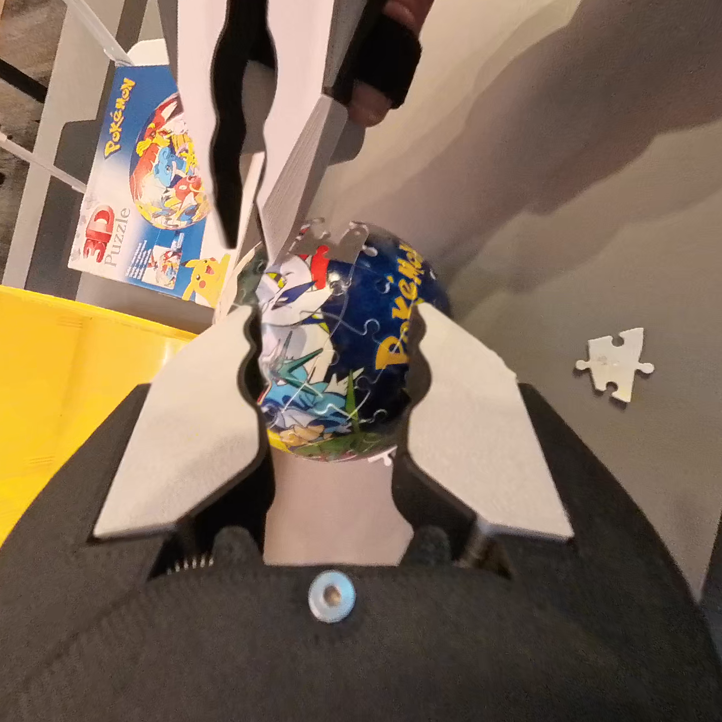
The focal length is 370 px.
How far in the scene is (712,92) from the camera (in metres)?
0.206

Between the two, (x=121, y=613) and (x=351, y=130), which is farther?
(x=351, y=130)

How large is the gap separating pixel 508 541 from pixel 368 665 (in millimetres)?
29

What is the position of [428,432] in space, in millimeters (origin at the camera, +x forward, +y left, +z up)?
(80, -13, -14)

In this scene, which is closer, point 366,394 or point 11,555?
point 11,555

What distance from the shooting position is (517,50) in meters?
0.242

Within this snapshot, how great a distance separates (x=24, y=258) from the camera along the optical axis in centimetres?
46.0

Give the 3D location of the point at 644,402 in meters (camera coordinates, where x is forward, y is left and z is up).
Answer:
(0.213, -0.150, -0.020)

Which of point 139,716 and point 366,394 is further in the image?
point 366,394

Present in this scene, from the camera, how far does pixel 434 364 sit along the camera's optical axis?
9.8 cm

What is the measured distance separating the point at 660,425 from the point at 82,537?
251mm

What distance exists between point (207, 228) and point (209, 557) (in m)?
0.264

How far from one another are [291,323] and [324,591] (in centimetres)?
10.5

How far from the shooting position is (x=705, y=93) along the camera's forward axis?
0.206m

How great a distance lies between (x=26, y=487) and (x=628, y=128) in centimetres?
58.4

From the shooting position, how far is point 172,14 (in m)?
0.124

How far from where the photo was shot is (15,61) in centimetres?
187.2

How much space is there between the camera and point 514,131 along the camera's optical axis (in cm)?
24.1

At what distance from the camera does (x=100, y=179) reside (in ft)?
1.023

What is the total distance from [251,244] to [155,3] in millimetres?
381

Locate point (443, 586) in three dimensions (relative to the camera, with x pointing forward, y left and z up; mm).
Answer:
(53, -11, -30)
